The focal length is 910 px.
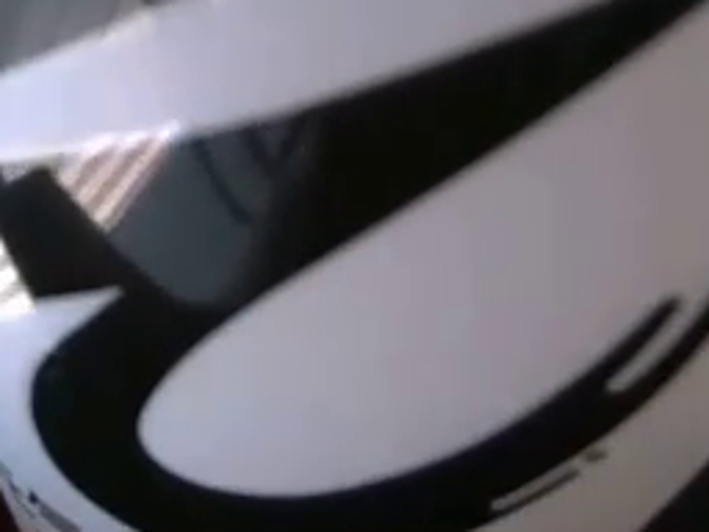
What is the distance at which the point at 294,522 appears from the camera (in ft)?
0.207

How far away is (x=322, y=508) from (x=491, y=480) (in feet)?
0.037

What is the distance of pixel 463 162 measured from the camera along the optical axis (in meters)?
0.046

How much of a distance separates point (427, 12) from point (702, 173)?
18mm

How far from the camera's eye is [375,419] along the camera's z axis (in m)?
0.057

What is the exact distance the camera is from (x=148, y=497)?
62 mm

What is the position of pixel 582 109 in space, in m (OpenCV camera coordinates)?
(0.011, -0.008, 0.046)

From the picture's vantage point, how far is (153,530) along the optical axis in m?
0.065

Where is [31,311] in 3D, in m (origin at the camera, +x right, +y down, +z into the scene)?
(-0.019, 0.003, 0.053)

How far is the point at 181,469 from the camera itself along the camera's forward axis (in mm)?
60

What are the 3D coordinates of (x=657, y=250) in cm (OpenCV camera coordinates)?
(1.6, -0.1, 5.3)

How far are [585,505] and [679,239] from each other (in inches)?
0.97

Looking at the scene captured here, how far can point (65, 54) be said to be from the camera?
43mm

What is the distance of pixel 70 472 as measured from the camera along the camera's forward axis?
6.2 centimetres

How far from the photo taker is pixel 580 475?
6.5 centimetres

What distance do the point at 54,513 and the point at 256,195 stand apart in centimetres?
3.6
